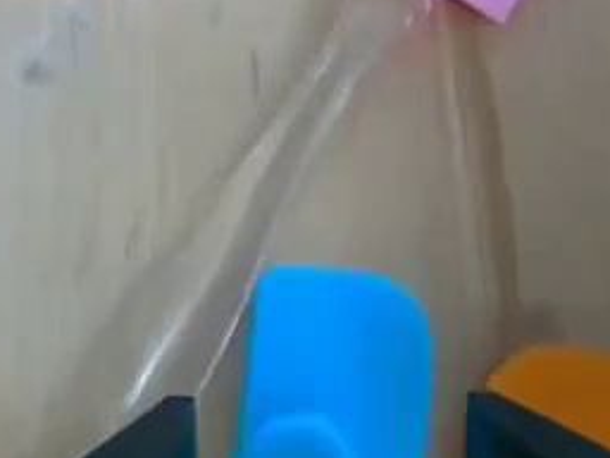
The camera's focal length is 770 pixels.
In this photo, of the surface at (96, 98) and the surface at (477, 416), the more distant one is the surface at (96, 98).
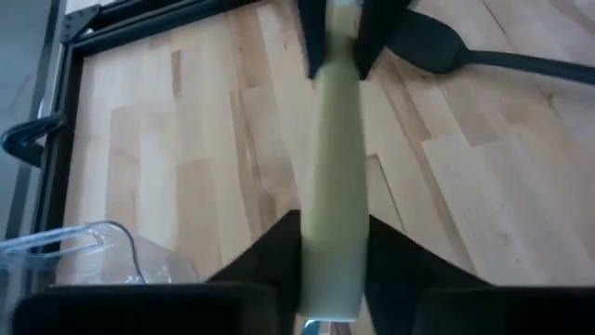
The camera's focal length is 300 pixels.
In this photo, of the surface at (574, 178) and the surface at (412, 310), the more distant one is the surface at (574, 178).
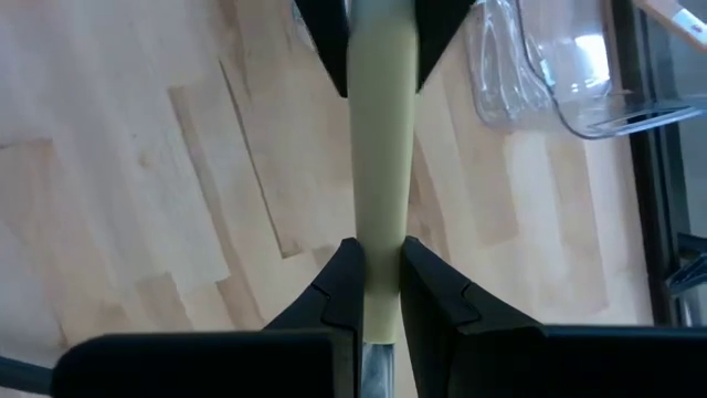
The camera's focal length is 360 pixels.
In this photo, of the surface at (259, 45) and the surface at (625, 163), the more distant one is the surface at (625, 163).
